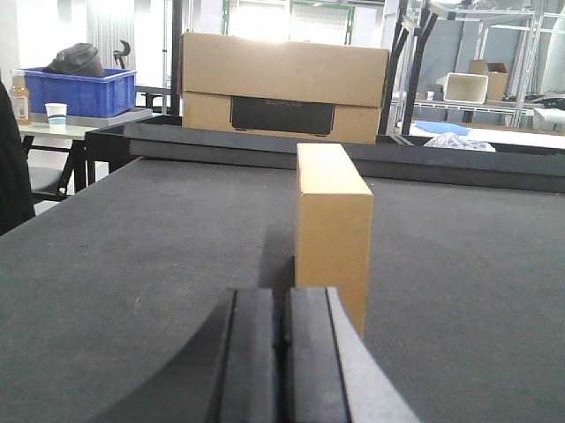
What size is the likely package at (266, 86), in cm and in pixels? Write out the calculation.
Actual span ~ 46.4 cm
Opposite edges: (182, 79), (381, 96)
Span in the image = sqrt((381 - 182)**2 + (96 - 79)**2) = 200 px
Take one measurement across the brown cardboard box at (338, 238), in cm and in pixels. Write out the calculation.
Actual span ~ 5.6 cm
Opposite edges: (296, 238), (369, 239)
Span in the image = sqrt((369 - 296)**2 + (239 - 238)**2) = 73 px
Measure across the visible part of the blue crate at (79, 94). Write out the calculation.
Actual span ~ 14.7 cm
Opposite edges: (79, 115), (80, 75)
Span in the image = sqrt((80 - 79)**2 + (115 - 75)**2) = 40 px
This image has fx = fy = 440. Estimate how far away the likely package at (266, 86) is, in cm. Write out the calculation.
Distance = focal length * actual span / span in the image = 440 * 46.4 / 200 = 102.1 cm
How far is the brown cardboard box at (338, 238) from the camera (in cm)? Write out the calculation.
Distance = focal length * actual span / span in the image = 440 * 5.6 / 73 = 33.8 cm
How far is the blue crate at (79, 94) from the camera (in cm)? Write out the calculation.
Distance = focal length * actual span / span in the image = 440 * 14.7 / 40 = 161.7 cm
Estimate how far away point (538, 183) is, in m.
1.02
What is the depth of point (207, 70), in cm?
101.0
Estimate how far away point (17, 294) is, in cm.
44.6
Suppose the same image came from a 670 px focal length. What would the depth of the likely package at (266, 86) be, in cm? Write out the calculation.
Distance = focal length * actual span / span in the image = 670 * 46.4 / 200 = 155.4 cm
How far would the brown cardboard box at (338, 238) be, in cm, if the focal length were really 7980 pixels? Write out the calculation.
Distance = focal length * actual span / span in the image = 7980 * 5.6 / 73 = 612.2 cm
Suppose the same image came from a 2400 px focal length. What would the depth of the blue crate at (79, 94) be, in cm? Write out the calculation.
Distance = focal length * actual span / span in the image = 2400 * 14.7 / 40 = 882.0 cm
